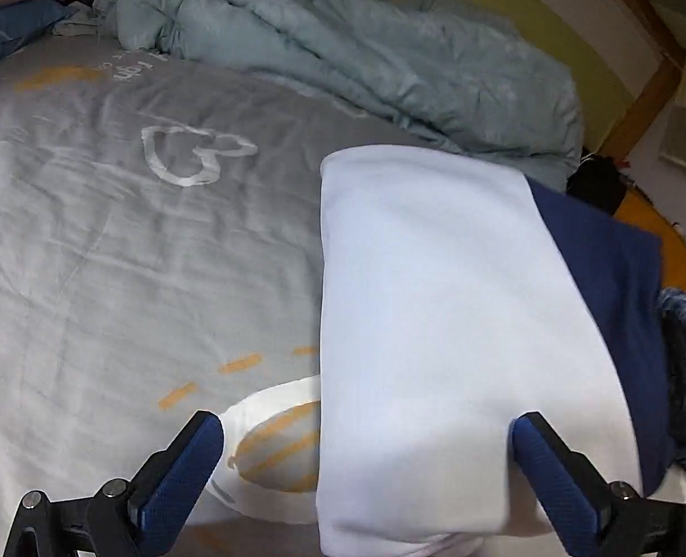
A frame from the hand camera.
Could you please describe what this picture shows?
A folded white and navy blue piece of fabric lies on a grey patterned bedsheet in front of a gripper, with a rumpled pale blue-green cover behind it.

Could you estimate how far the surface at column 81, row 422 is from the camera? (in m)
0.100

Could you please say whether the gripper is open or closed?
It is open.

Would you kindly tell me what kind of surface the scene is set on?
It is set on a bed with a grey patterned sheet.

